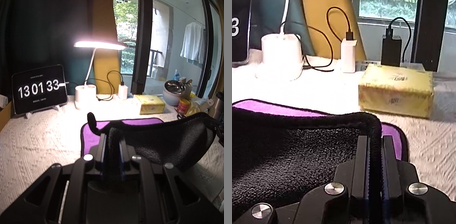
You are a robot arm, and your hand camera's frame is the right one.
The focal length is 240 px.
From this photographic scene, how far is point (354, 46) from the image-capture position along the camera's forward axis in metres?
0.435

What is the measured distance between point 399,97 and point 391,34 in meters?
0.146

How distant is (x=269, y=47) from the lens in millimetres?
488

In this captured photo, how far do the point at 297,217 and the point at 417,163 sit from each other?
247mm

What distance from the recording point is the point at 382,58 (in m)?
0.448

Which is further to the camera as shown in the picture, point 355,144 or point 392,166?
point 355,144

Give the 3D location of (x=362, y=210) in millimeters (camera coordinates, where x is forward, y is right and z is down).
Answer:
(75, 5, 33)

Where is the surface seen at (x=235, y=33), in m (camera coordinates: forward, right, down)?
(0.511, -0.269, -0.179)

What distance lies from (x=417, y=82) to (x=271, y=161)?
297 mm

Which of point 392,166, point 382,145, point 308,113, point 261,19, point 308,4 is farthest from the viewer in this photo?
point 261,19

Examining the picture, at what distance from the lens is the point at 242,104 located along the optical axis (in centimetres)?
39.8

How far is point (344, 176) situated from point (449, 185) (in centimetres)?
21.0

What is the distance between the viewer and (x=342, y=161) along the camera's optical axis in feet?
0.412

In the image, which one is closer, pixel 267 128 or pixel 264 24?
pixel 267 128

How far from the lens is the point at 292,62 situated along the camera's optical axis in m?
0.508

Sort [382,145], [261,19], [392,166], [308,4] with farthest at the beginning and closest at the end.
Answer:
[261,19]
[308,4]
[382,145]
[392,166]

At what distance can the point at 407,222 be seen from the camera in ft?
0.229

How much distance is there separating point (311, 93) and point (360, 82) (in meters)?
0.110

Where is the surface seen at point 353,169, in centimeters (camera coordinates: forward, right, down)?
(9.8, 0.3, 2.4)

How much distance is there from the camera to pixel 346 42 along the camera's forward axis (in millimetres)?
446

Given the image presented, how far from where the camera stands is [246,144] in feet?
0.469

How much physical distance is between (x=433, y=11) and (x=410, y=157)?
40.4cm

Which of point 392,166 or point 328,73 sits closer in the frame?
point 392,166
